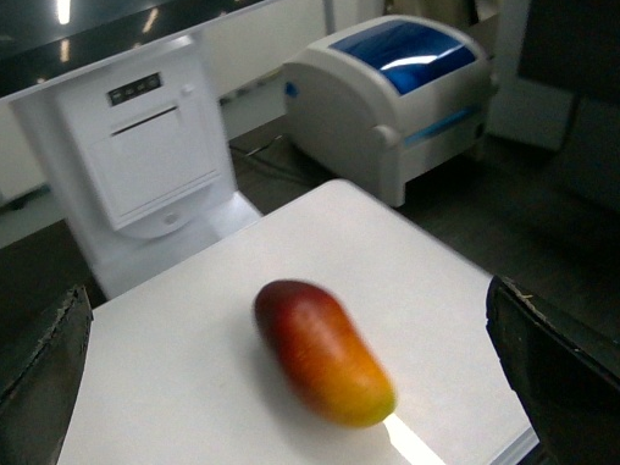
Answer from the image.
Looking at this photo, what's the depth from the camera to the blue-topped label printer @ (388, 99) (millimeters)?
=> 534mm.
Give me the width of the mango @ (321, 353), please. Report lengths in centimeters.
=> 5.6cm.
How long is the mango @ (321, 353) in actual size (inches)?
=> 4.5in.
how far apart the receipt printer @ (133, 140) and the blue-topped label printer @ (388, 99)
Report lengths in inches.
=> 11.0in.
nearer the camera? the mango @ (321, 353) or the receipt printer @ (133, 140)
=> The mango.
